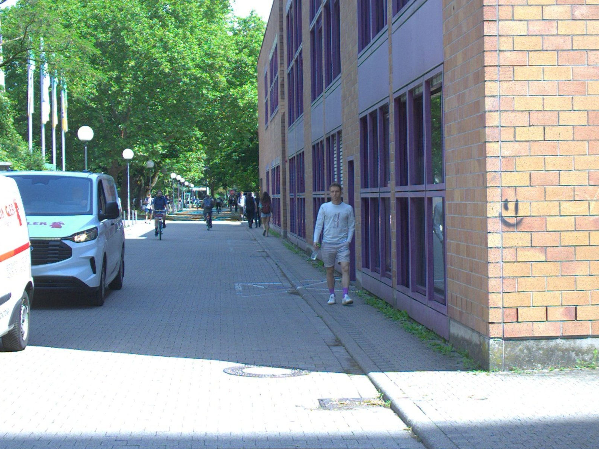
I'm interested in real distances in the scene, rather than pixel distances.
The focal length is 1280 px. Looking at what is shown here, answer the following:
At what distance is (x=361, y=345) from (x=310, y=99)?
24.6 meters

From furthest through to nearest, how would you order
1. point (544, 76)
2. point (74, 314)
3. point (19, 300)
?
point (74, 314)
point (19, 300)
point (544, 76)

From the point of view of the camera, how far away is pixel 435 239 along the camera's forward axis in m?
15.1

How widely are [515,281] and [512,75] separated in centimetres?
170

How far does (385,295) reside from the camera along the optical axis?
61.8 feet

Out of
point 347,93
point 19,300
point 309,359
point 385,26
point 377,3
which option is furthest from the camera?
point 347,93

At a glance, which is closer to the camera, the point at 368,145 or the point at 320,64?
the point at 368,145

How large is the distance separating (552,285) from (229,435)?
345 centimetres

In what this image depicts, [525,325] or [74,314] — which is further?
[74,314]

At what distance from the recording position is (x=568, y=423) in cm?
880

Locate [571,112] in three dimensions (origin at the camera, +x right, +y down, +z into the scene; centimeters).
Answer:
(227, -93, 1073)

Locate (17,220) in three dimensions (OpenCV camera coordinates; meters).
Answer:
(-2.68, -0.04, 12.18)

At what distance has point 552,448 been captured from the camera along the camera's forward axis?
312 inches

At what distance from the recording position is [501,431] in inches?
333

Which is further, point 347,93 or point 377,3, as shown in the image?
point 347,93

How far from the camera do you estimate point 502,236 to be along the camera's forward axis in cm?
1075

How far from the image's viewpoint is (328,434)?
8.70m

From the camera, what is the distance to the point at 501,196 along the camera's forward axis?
35.2ft

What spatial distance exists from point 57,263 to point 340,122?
31.8 feet

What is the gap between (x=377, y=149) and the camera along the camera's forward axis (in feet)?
67.4

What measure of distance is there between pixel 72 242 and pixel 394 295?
446 centimetres

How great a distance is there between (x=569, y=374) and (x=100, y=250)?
8.54 meters

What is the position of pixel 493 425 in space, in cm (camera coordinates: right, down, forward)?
(131, 135, 870)
